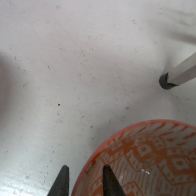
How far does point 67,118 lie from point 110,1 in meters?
0.136

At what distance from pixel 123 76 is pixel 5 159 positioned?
0.141m

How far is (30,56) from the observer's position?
141 millimetres

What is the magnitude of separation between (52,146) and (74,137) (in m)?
0.023

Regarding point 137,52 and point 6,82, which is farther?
point 137,52

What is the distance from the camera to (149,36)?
161 millimetres

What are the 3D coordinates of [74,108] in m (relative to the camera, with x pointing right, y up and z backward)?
(-0.025, -0.010, -0.139)

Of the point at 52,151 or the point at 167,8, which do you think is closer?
the point at 52,151

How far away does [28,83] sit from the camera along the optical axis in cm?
13.7

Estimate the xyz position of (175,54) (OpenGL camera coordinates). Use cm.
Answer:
(8.6, 4.6, -16.1)

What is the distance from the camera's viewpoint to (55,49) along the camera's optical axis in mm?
145

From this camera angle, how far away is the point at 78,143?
0.135 m

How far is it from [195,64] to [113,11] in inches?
4.07

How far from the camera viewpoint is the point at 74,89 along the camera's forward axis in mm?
142

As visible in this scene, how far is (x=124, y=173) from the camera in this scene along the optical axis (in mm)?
121

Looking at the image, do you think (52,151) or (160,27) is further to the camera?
(160,27)

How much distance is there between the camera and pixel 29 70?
0.139m
